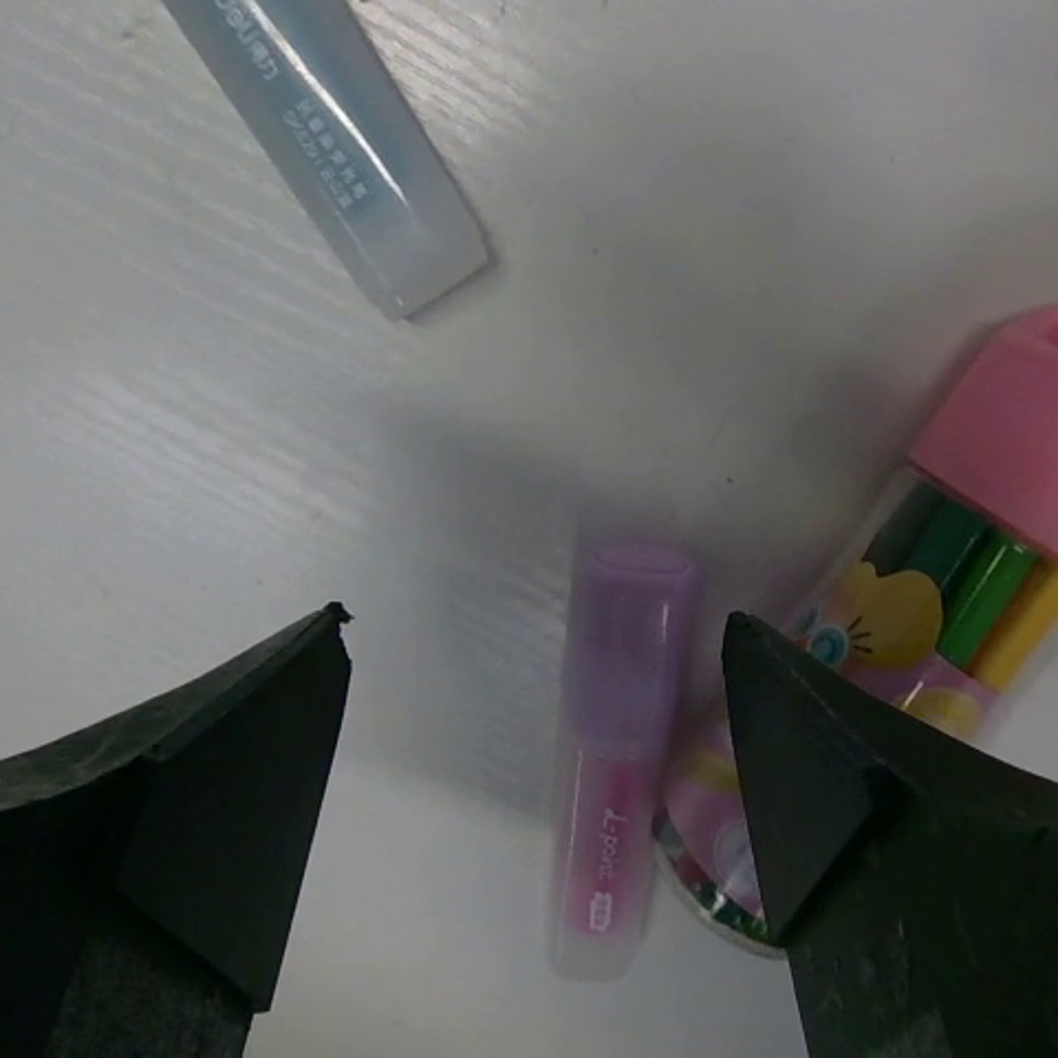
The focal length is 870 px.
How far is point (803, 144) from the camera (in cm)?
15.3
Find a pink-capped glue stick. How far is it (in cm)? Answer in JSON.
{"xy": [638, 589], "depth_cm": 16.9}
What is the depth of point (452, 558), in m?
0.183
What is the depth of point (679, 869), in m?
0.171
